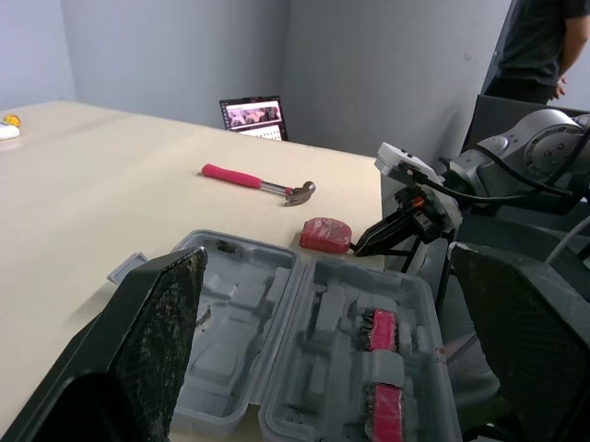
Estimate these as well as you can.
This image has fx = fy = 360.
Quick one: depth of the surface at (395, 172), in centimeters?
37.9 centimeters
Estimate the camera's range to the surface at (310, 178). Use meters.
0.594 meters
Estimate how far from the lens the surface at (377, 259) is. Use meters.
0.401 meters
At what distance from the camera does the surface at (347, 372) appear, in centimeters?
24.9 centimeters
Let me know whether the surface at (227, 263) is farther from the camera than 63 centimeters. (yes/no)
No
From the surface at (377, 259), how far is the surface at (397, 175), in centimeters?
9.4 centimeters
